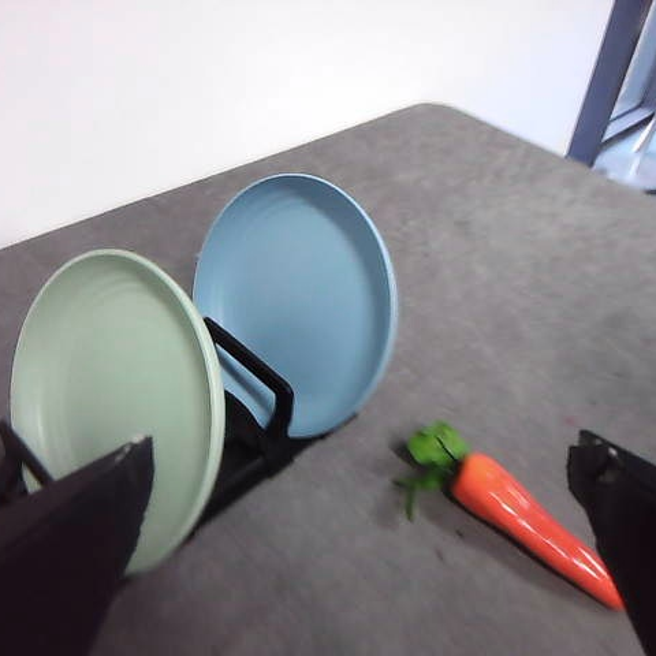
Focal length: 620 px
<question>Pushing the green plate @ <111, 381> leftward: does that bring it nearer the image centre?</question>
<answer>no</answer>
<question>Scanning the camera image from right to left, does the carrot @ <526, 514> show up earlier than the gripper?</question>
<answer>yes</answer>
